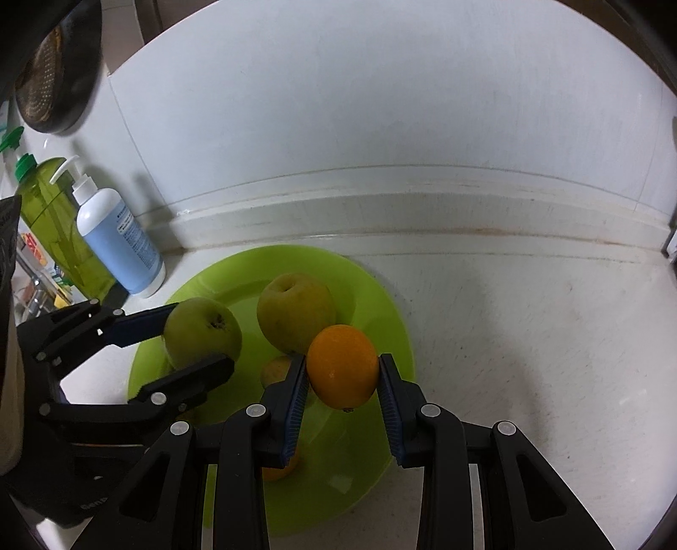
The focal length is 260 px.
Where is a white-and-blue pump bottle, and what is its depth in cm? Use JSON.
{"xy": [123, 232], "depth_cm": 18.7}
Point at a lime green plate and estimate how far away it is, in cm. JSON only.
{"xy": [344, 453], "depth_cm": 11.9}
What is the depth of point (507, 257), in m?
0.202
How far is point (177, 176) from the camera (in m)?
0.219
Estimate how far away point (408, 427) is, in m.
0.071
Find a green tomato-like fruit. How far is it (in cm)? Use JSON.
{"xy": [201, 327], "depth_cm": 13.1}
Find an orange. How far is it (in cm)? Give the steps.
Pixel: (342, 361)
Endpoints: (306, 367), (378, 367)
Apparent size = 378 - 306 = 72 px
Actual size: about 3.0 cm
Distance = focal length * actual size / apparent size = 260 * 3.0 / 72 = 10.8 cm
